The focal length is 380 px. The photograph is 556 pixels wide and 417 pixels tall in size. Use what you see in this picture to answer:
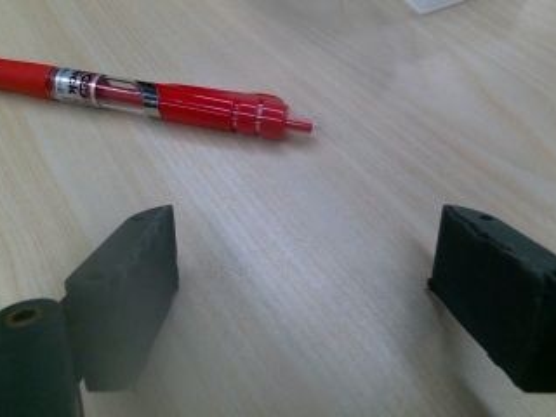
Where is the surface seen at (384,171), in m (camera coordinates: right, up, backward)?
(0.035, 0.012, -0.124)

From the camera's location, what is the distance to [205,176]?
12.3cm

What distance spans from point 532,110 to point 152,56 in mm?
147

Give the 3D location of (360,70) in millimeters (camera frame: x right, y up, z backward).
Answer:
(32, 54, -147)

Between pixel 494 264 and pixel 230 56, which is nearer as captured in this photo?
pixel 494 264

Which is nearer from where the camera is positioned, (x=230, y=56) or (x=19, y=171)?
(x=19, y=171)

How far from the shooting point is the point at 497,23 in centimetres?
16.2

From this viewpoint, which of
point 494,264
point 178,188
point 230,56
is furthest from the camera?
point 230,56

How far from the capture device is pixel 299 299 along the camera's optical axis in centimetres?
10.3

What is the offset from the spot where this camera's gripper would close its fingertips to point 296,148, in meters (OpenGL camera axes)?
(-0.001, 0.027, -0.016)

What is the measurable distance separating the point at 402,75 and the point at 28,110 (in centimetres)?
14.1

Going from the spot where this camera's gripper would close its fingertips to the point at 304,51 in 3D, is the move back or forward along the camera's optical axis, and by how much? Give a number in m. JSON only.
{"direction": "forward", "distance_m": 0.040}

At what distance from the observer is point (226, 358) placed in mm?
96

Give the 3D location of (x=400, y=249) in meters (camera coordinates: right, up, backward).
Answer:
(0.036, -0.012, -0.111)

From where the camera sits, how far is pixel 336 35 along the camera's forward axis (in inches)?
6.20

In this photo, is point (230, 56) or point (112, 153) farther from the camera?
point (230, 56)

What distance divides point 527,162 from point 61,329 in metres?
0.139

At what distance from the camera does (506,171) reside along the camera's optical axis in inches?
4.91

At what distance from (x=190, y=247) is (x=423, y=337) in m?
0.068

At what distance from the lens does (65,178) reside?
12.2 centimetres

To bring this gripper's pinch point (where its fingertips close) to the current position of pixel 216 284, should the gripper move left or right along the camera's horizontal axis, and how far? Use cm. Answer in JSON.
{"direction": "left", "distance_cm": 2.4}

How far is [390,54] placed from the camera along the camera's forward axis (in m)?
0.152

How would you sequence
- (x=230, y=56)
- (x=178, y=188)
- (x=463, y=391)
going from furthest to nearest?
(x=230, y=56)
(x=178, y=188)
(x=463, y=391)

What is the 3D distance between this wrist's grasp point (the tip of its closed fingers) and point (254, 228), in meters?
0.014

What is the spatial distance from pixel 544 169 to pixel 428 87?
0.049 m

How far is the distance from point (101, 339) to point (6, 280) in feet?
0.208

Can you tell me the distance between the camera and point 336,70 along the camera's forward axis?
0.147m
